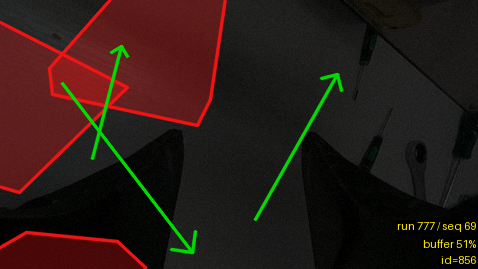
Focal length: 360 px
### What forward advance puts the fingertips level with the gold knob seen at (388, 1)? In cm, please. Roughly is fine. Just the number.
8

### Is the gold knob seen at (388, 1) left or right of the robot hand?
right

